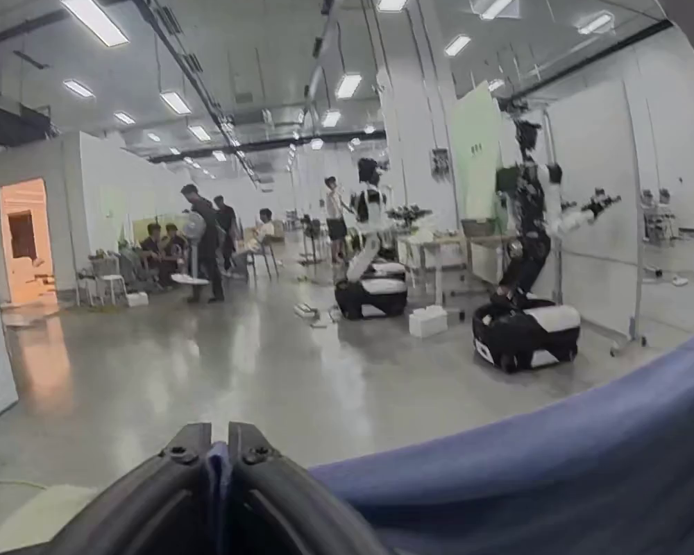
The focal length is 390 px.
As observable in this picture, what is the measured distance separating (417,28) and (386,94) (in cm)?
127.6

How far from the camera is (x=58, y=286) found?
565.3 centimetres

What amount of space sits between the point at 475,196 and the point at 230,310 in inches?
123.75

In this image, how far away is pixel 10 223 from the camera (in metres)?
5.537

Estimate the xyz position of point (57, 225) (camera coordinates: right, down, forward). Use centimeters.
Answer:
(-501.1, -92.4, 556.2)

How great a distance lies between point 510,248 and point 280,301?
10.898 feet

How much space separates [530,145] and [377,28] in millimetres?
4587

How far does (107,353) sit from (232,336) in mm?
1220

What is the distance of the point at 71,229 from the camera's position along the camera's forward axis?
561.2cm

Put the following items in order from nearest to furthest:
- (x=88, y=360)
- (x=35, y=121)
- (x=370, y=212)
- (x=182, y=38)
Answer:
(x=88, y=360)
(x=370, y=212)
(x=35, y=121)
(x=182, y=38)

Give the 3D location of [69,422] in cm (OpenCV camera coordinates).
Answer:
(-154.6, 89.8, 179.3)

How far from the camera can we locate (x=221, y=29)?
6.591 m

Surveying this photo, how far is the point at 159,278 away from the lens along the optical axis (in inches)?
244.78

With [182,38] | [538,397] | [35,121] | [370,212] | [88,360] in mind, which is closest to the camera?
[538,397]

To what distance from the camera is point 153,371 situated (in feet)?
8.963

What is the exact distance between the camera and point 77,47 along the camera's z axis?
17.992 feet

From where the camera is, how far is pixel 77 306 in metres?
5.164

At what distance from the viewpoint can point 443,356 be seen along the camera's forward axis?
2829 mm

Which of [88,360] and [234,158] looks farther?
[234,158]

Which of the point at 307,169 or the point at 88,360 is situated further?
the point at 307,169

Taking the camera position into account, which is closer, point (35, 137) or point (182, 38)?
point (35, 137)

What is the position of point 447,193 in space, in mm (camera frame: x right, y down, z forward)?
(1581, -1237, 5967)

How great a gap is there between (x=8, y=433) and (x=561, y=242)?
4292 millimetres
